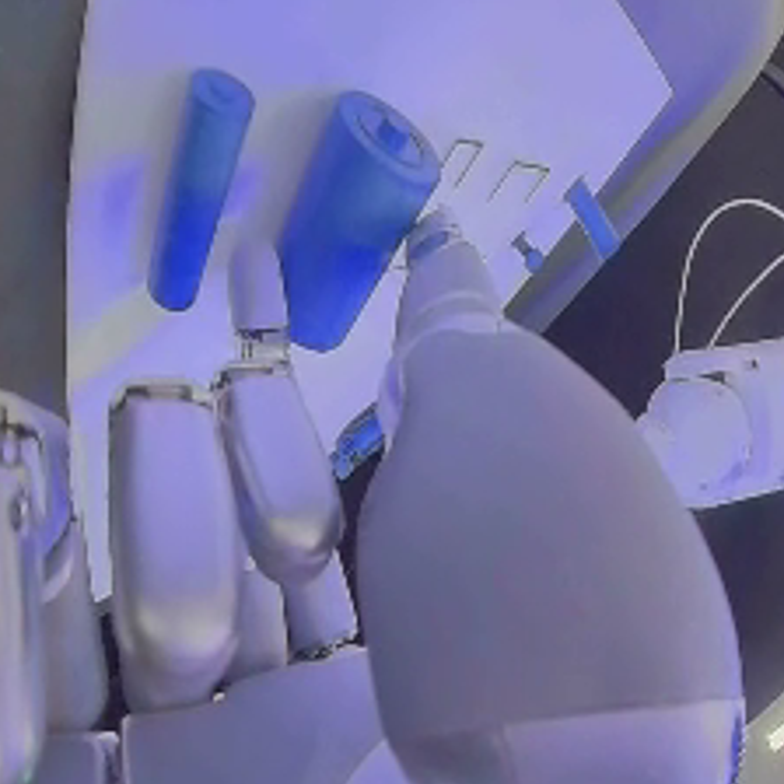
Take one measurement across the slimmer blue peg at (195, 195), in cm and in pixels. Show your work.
True size ≈ 4.9 cm
Edge pixels: (167, 310), (226, 75)
Size in the image = √((226 - 167)² + (310 - 75)²) = 242 px
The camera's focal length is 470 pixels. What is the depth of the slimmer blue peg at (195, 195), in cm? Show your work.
Distance from the camera = focal length · true size / size in the image = 470 · 4.9 / 242 = 9.5 cm
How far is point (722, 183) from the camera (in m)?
0.57
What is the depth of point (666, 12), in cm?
19.0
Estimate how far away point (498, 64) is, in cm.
14.6
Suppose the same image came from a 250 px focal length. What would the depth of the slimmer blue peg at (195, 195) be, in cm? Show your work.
Distance from the camera = focal length · true size / size in the image = 250 · 4.9 / 242 = 5.1 cm
